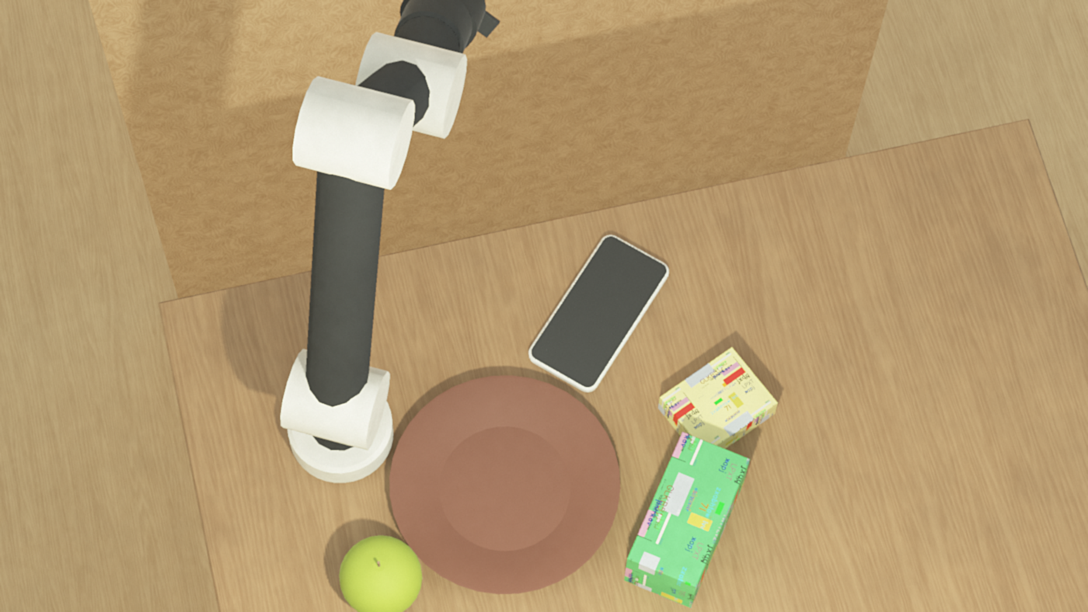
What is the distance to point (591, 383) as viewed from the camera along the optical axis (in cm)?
240.1

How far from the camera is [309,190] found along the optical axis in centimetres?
309.0

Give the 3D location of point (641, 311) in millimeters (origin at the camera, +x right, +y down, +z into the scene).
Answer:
(92, 5, 2430)

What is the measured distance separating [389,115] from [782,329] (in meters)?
0.563

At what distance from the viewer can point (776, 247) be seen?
2.466 metres

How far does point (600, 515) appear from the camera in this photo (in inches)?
92.30

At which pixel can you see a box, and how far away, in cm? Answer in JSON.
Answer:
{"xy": [719, 401], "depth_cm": 237.2}

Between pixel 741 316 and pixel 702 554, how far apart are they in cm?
26.9

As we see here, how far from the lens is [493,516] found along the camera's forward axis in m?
2.355

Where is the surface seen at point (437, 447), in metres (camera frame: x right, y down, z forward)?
(-0.097, 0.130, 2.374)

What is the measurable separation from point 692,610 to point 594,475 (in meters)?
0.152

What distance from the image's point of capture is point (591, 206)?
10.907 ft

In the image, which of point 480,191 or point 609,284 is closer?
point 609,284

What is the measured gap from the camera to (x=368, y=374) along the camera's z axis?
2.277 m

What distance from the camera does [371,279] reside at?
2163 mm

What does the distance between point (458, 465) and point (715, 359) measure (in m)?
0.256

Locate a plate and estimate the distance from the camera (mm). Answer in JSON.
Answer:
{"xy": [504, 485], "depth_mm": 2366}

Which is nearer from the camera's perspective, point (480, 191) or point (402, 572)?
point (402, 572)

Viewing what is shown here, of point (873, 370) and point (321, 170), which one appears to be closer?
point (321, 170)
